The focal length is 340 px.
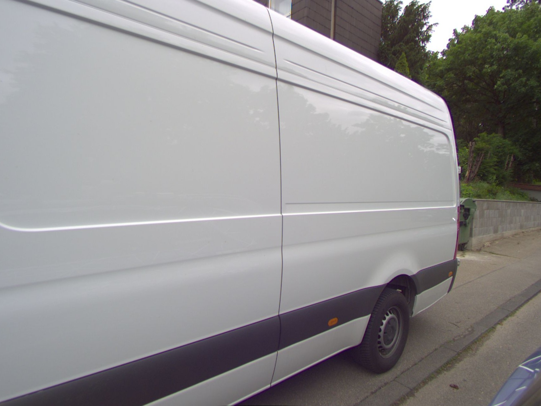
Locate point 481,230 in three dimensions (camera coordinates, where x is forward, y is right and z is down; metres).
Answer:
(10.17, 6.27, 0.79)

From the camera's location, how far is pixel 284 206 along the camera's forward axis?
202 cm

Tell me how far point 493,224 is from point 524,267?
3.73m

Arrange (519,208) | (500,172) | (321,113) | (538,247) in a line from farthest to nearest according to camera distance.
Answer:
(500,172), (519,208), (538,247), (321,113)

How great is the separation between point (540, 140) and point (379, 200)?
87.2 feet

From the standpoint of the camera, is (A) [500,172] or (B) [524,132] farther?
(B) [524,132]

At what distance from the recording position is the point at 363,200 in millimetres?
2591

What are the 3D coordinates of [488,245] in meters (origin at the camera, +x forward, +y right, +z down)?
(9.97, 6.32, 1.17)

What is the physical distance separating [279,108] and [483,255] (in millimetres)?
8773

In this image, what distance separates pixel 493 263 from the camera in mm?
7555

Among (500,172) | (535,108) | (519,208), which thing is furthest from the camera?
(535,108)

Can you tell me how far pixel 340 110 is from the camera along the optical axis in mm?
2412

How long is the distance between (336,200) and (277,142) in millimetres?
730

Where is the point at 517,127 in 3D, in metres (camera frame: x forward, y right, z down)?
(24.06, 17.36, -5.11)

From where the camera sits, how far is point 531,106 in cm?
2583

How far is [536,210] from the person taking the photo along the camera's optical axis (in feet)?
48.3

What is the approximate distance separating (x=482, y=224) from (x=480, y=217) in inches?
10.1

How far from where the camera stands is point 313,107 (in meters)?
2.09

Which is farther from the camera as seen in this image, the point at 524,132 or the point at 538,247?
the point at 524,132

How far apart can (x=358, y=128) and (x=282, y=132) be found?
3.36 feet

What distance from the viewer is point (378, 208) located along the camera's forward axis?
2.65 meters

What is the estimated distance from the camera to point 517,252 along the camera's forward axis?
932 centimetres
